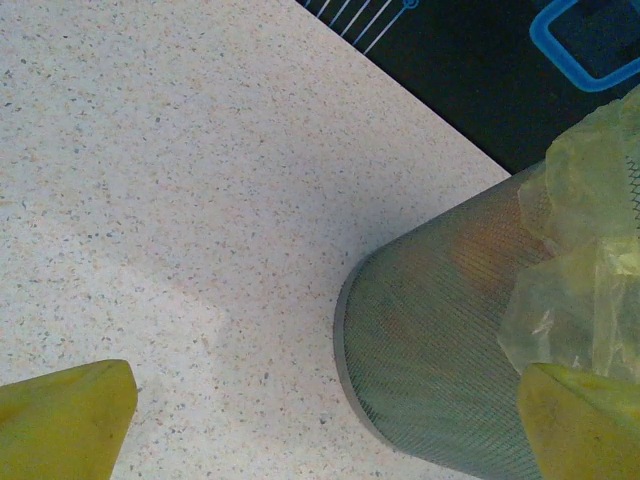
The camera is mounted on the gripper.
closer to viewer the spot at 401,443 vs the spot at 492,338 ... the spot at 492,338
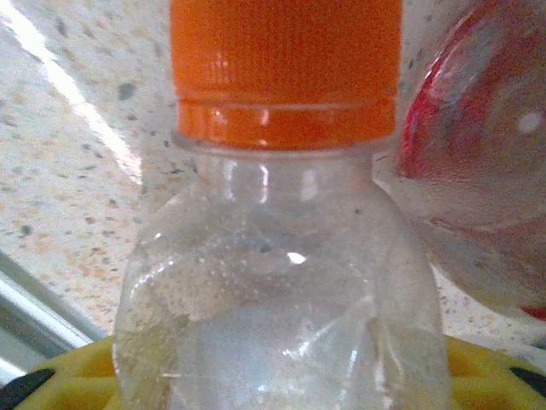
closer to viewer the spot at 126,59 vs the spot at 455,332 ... the spot at 126,59
